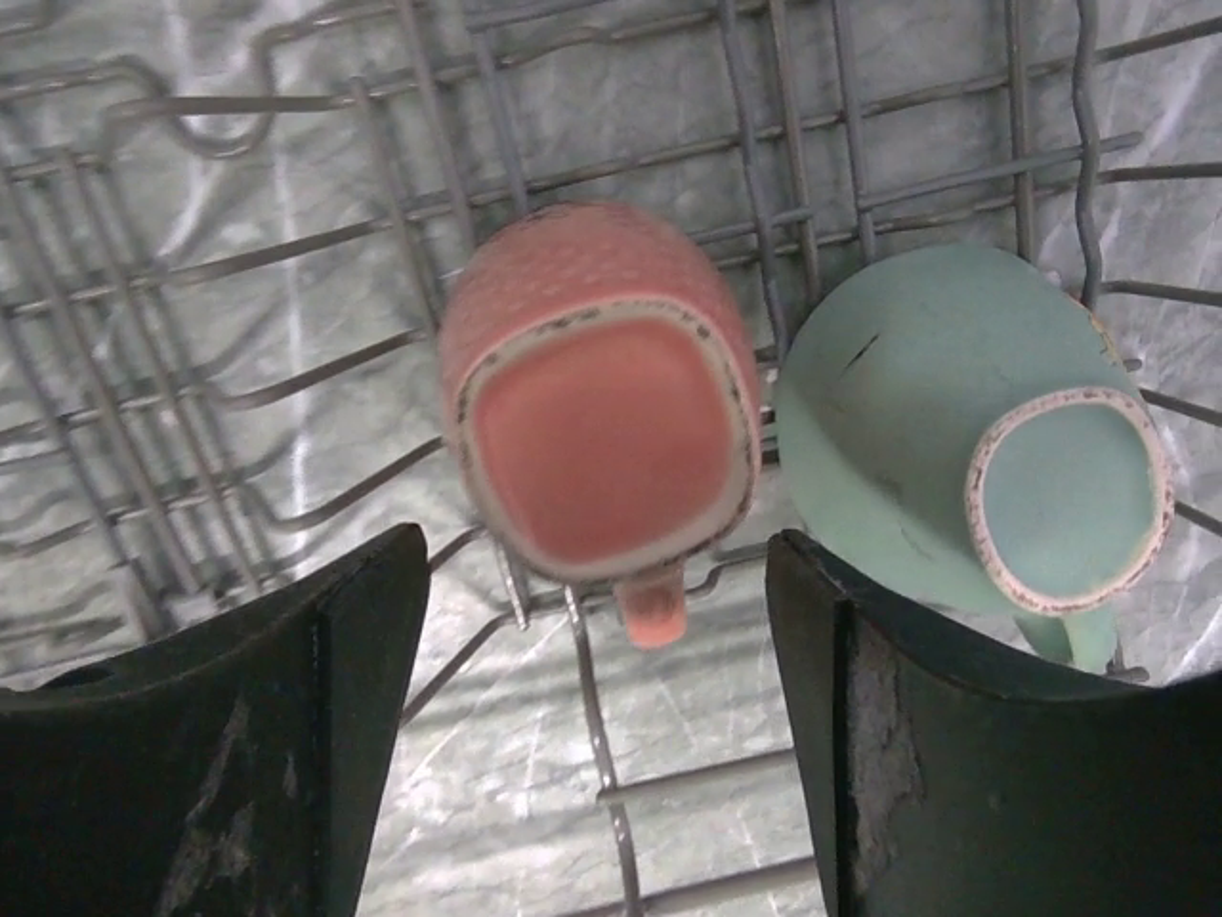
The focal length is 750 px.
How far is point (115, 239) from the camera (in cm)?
18.6
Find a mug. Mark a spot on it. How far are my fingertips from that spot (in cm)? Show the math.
Where the fingertips would meet: at (609, 538), depth ≈ 14.9 cm
Mug: at (974, 457), depth ≈ 14.0 cm
Forward = object depth - fingertip depth = 14.0 - 14.9 = -0.9 cm
Right of the fingertips ≈ 6.9 cm
Down from the fingertips ≈ -1.6 cm
Total distance = √(forward² + right² + down²) = √((-0.9)² + 6.9² + (-1.6)²) = 7.1 cm
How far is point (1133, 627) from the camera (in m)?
0.24
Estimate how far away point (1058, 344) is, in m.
0.15
